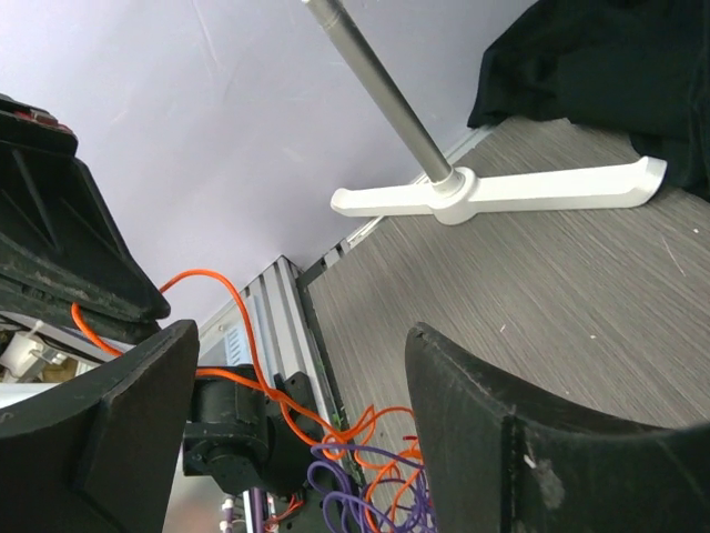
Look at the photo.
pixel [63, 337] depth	63.2 cm
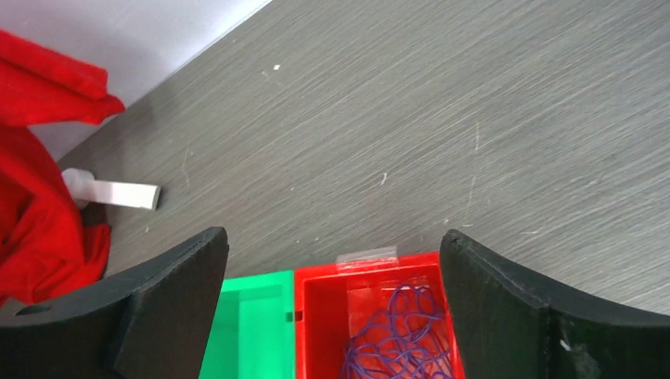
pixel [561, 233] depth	30.4 cm
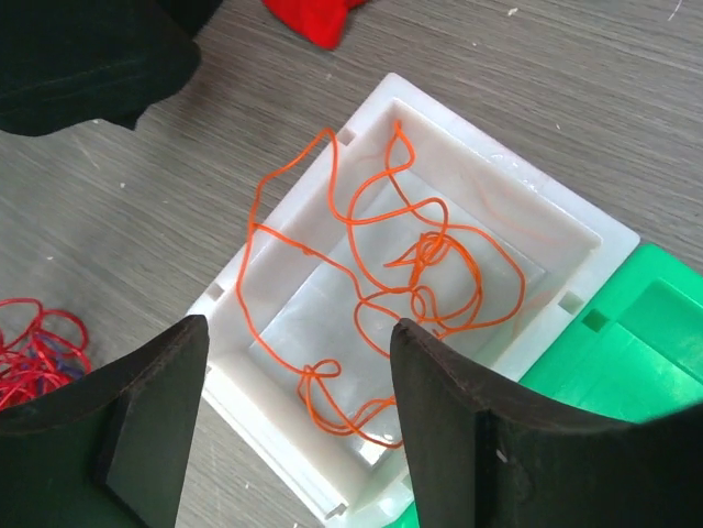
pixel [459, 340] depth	26.0 cm
